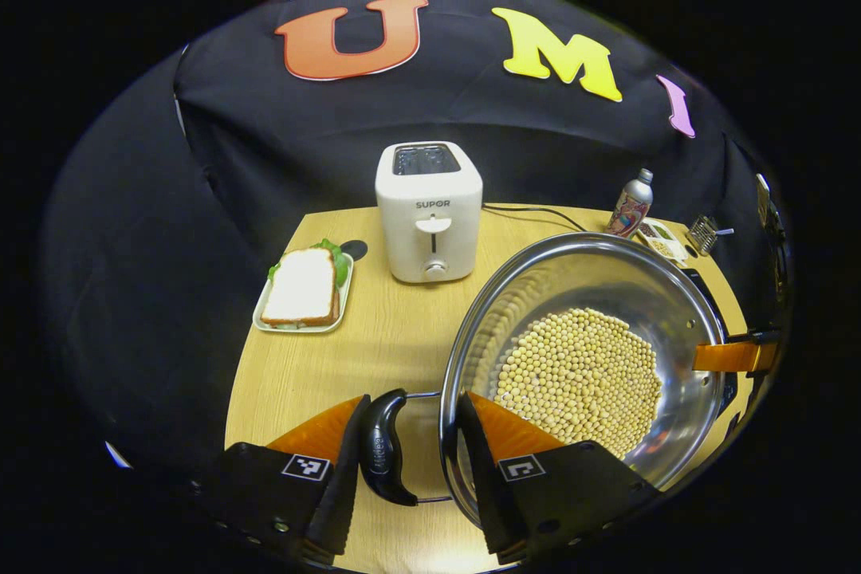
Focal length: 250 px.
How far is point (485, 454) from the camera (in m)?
0.07
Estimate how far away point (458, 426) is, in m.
0.10
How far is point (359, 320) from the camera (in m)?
0.30
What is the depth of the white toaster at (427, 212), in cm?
26.2
